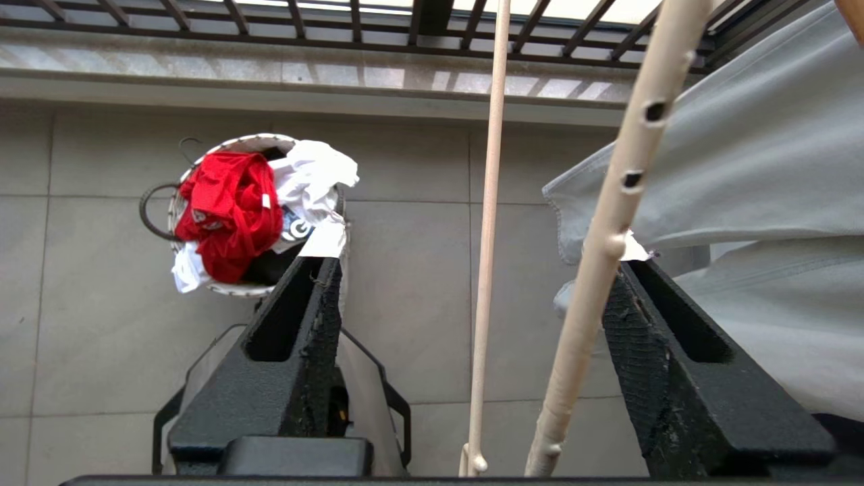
estimated width of the red garment:
212 millimetres.
